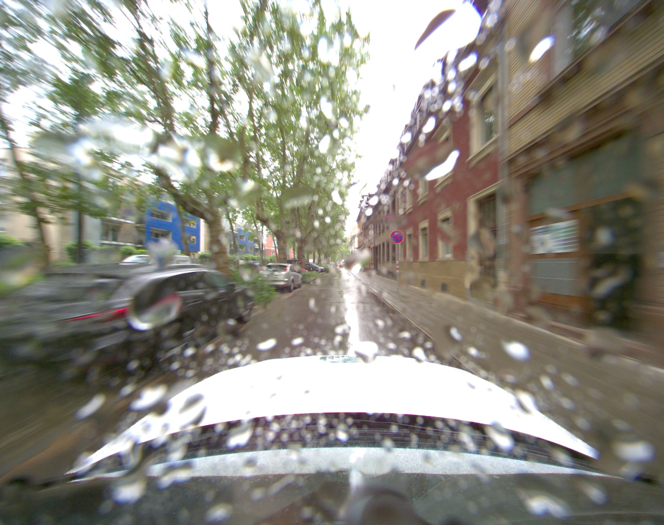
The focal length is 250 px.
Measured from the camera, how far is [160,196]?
815cm

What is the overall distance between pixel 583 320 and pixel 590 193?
7.47ft

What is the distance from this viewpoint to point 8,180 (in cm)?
931

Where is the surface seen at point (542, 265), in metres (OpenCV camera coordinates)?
(4.54, 0.10, 5.47)

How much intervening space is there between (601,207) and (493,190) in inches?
91.2

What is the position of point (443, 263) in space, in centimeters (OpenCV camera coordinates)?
(447, 8, 1037)

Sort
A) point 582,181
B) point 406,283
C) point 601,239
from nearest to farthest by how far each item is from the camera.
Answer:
point 582,181 < point 601,239 < point 406,283

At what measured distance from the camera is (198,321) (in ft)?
13.3

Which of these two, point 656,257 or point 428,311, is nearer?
point 656,257

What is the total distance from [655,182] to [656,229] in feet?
2.06

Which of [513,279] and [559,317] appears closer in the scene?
[559,317]

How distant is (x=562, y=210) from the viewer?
4990mm

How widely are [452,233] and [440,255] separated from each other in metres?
1.51

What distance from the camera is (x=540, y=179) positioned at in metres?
5.58

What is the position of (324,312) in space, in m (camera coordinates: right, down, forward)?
(-0.35, 1.51, 7.41)

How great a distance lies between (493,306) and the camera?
272 inches

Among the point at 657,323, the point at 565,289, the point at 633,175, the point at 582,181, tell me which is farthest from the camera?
the point at 565,289

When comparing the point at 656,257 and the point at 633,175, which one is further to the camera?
the point at 633,175

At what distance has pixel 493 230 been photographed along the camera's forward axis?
7.30 m

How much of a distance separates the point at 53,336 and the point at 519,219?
27.5ft

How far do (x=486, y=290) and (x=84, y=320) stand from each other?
895 cm

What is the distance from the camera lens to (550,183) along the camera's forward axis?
5247 mm

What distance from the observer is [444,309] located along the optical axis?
24.4ft
